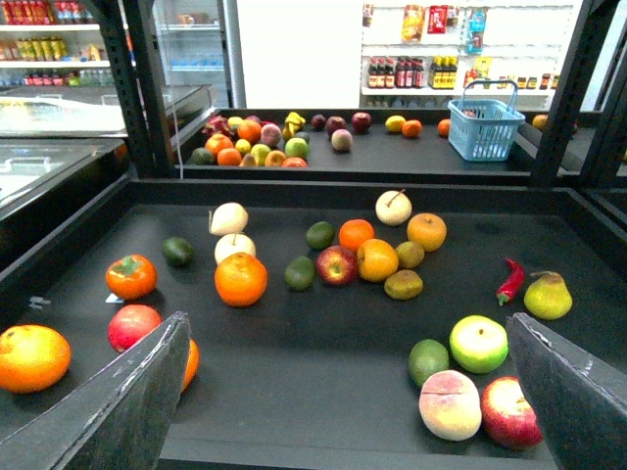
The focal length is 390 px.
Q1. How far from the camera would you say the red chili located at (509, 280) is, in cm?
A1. 75.6

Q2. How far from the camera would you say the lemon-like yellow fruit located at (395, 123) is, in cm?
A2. 166.6

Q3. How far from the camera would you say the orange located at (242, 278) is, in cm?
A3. 68.7

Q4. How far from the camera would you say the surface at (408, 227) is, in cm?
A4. 89.4

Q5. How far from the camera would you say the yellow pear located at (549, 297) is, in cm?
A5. 66.3

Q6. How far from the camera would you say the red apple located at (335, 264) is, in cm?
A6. 74.2

